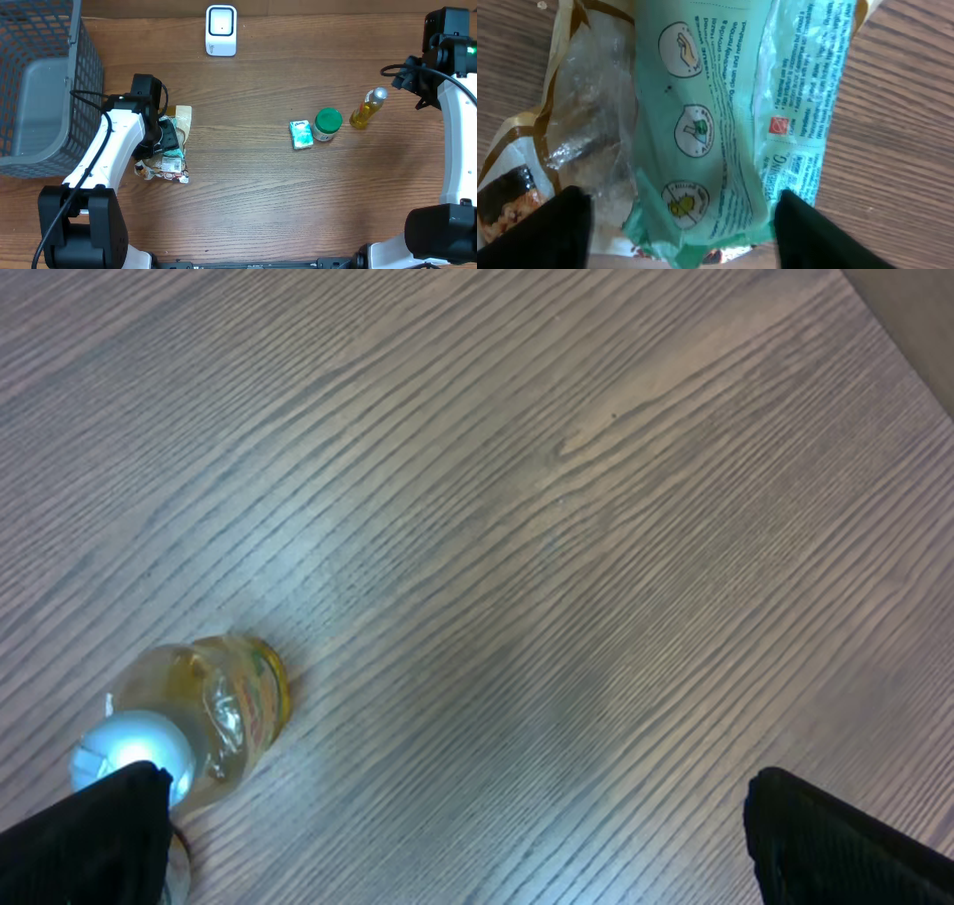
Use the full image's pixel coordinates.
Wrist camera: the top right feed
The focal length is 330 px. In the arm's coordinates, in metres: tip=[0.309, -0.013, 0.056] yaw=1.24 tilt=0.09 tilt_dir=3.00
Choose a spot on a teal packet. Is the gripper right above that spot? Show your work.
Teal packet: pixel (739, 59)
Where the gripper would land: (676, 205)
Offset right in the image ≈ 0.017 m
Offset up in the image ≈ 0.041 m
Image right, in the arm's axes = (cos(yaw), sin(yaw)) = (cos(1.24), sin(1.24)) = (0.325, 0.946)
Image up, in the arm's axes = (-sin(yaw), cos(yaw)) = (-0.946, 0.325)
Move = offset right × image right + offset up × image up = 0.017 × (0.325, 0.946) + 0.041 × (-0.946, 0.325) = (-0.033, 0.029) m
Target = tip + move = (0.309, -0.013) + (-0.033, 0.029) = (0.276, 0.016) m
Length of the move = √((-0.033)² + 0.029²) = 0.044 m
Lined up (within 0.02 m)? 0.044 ≥ 0.02, so no
